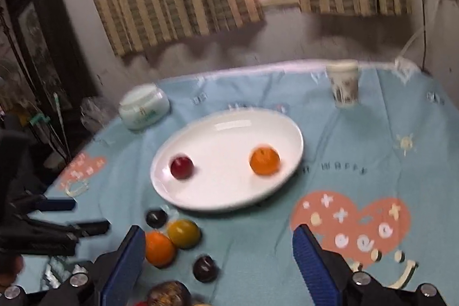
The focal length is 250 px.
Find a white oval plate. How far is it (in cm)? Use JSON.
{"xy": [220, 141], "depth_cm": 47.7}
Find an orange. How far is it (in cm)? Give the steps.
Position in the image: (264, 161)
Edge pixels: (249, 160), (280, 160)
Apparent size = 280 - 249 = 31 px
Real size ≈ 4.4 cm
Depth = focal length * real size / apparent size = 250 * 4.4 / 31 = 35.5 cm
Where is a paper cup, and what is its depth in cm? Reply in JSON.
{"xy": [343, 75], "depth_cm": 41.6}
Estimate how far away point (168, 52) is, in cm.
128.4
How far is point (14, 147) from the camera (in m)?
0.154
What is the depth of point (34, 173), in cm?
172.0
